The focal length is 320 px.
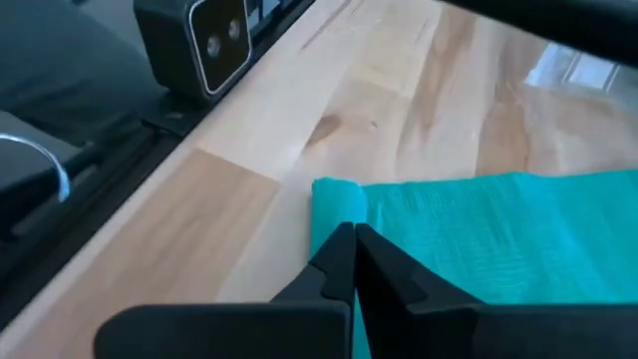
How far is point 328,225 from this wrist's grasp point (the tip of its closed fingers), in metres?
0.03

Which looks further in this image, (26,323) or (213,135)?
(213,135)

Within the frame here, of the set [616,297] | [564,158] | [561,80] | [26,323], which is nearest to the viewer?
[26,323]

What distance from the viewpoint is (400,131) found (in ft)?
0.58

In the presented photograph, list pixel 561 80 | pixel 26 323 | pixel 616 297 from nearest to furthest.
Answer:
pixel 26 323 → pixel 616 297 → pixel 561 80

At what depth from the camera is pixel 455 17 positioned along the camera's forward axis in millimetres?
270

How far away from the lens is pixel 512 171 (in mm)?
172

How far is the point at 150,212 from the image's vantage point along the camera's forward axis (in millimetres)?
128

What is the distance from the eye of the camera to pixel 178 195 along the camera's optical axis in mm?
134

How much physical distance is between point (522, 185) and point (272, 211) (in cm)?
12.6

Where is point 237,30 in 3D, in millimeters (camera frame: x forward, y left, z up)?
(158, 43, 73)

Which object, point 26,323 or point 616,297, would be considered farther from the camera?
point 616,297

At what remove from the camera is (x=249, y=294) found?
115 millimetres

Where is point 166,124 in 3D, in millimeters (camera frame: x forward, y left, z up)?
(153, 75, 26)

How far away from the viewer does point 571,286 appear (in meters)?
0.13

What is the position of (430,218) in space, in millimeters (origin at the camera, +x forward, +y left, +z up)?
(145, -47, -18)

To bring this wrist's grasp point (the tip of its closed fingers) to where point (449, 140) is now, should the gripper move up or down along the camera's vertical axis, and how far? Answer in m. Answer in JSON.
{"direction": "up", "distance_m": 0.041}

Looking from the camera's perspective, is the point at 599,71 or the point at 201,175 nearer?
the point at 201,175

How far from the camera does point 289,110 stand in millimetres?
174

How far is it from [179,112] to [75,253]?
7.6cm

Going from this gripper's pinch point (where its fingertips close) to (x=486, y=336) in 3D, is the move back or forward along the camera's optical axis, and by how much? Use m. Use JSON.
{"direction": "back", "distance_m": 0.073}

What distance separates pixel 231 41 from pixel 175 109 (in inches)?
1.69

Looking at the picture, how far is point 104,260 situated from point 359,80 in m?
0.16

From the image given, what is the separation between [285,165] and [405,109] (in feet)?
0.27

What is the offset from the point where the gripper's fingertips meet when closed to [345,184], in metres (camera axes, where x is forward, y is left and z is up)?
(0.037, 0.002, 0.016)

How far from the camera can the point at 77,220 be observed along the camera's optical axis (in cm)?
12.3

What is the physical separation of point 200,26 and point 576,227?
19.2 cm
